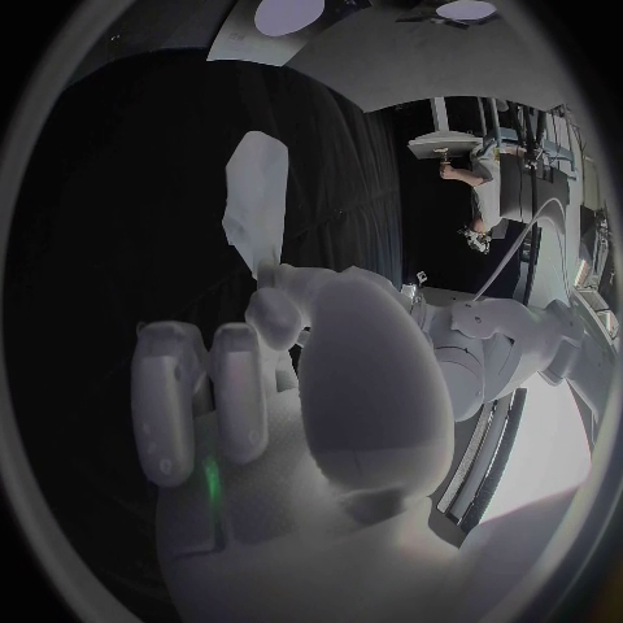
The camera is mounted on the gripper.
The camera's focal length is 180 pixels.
1. The point at 218,295 is how far from the point at 204,330 in cm? Just the number.
9.4
2. How far off is the point at 225,283 from whoever took this picture in cm? Just the number.
49.2
3. Estimate how far from the lens the point at 222,300 is. Answer in cm. Just the number.
49.3
4. Is the point at 181,310 further back in the scene than the point at 204,330?
no
5. how far away is the point at 218,295 from the camera in this shot
Answer in cm. Just the number.
48.1
6. Could you work out the distance between the point at 205,255 and the point at 177,249 in cm? Just the number.
8.2
